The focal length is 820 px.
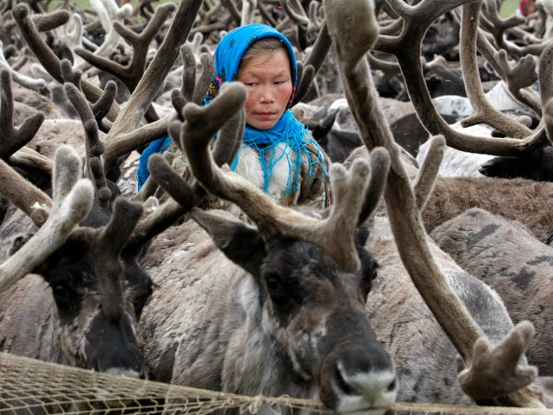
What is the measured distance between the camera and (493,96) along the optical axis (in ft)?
30.2

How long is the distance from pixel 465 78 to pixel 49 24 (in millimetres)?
2887

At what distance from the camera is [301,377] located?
2643 millimetres

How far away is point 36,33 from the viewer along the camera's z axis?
16.0 ft

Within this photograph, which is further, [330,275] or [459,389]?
[459,389]

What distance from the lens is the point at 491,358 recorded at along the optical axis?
2203 millimetres

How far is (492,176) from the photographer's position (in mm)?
6394

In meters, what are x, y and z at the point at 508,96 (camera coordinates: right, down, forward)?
(2.45, -1.17, 8.67)

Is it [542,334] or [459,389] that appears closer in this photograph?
[459,389]

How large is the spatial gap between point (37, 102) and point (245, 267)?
276 inches

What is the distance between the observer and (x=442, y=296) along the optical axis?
8.27 feet

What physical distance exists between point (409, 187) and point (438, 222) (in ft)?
9.71

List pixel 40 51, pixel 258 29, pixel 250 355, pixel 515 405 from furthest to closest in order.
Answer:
pixel 40 51
pixel 258 29
pixel 250 355
pixel 515 405

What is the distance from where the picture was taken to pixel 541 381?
2.81 meters

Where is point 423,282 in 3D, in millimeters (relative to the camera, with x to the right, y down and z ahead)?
(456, 233, 2554)

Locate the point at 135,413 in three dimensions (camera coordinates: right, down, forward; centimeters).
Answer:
(-41, 60, 240)

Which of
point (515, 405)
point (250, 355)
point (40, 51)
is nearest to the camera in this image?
point (515, 405)

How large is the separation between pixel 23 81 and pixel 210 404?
8.22 meters

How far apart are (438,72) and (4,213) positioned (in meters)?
7.71

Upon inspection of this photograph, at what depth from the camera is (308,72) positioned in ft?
16.6

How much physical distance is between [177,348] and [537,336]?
5.65 feet

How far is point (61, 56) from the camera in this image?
12821 millimetres

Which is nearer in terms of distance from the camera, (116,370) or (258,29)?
(116,370)
